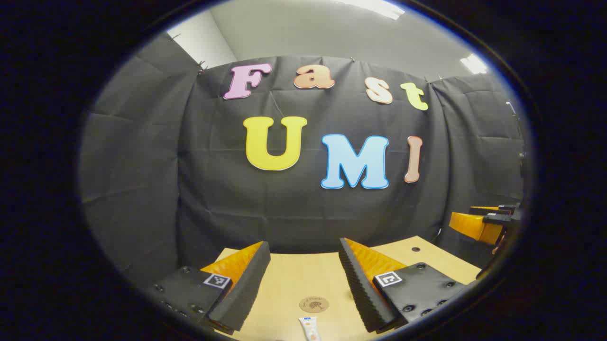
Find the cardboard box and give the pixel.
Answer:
not in this picture
